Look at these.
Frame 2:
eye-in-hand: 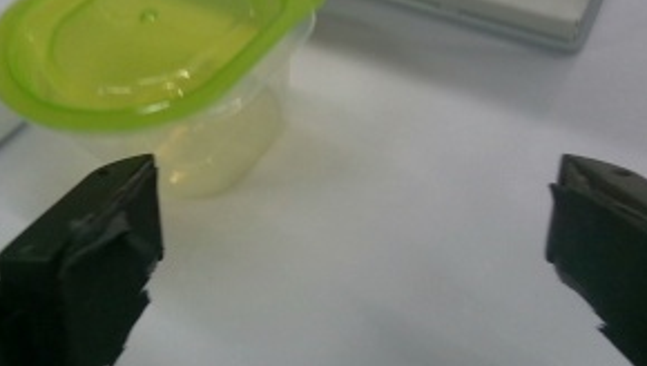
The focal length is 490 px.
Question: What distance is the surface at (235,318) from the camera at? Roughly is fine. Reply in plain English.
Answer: Looking through the camera, the surface at (235,318) is about 16 cm away.

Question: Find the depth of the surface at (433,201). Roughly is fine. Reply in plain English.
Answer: The surface at (433,201) lies at roughly 18 cm from the camera.

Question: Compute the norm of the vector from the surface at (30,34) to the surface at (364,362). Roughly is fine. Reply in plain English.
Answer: Taking depth into account, the surface at (30,34) and the surface at (364,362) are 16 cm apart.

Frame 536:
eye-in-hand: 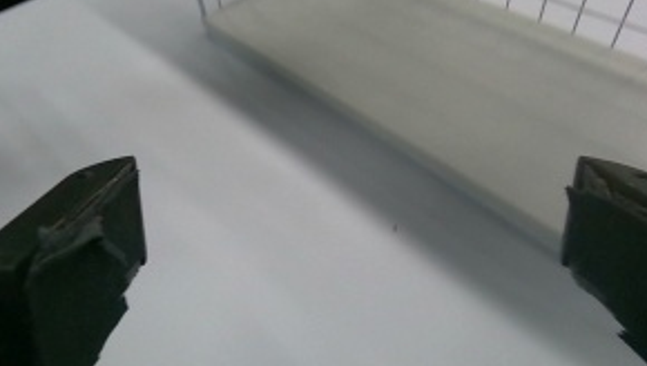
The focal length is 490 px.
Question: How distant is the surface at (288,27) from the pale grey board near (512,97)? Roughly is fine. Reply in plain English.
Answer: The direct distance between the pale grey board near (512,97) and the surface at (288,27) works out to 17 cm.

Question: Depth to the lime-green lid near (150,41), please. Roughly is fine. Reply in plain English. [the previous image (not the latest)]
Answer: The lime-green lid near (150,41) is at a depth of 16 cm.

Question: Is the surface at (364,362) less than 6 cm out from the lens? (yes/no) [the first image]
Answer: No.

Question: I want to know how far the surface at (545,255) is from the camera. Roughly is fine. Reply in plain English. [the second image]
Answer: The surface at (545,255) lies at roughly 24 cm from the camera.

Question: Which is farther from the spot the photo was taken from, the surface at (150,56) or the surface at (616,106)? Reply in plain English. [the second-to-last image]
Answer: Measured from the camera, the farther of the surface at (150,56) and the surface at (616,106) is the surface at (616,106).

